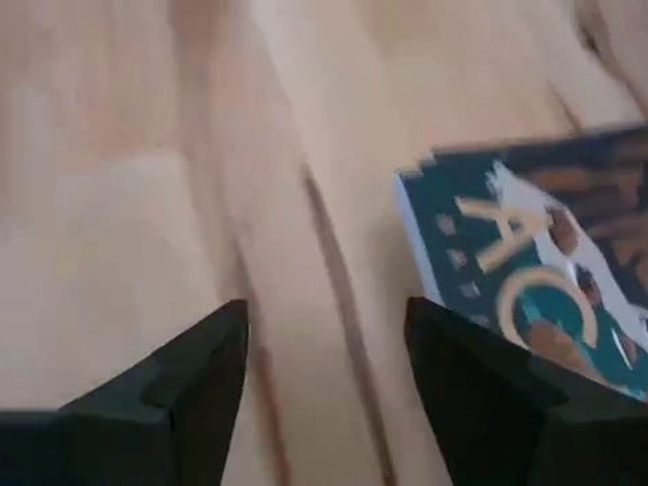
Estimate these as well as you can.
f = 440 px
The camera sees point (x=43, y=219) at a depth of 14.4 centimeters.
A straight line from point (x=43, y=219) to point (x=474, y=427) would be 14.5 centimeters long.
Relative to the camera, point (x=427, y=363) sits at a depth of 9.5 centimeters.
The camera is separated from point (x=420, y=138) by 17.2 centimeters.
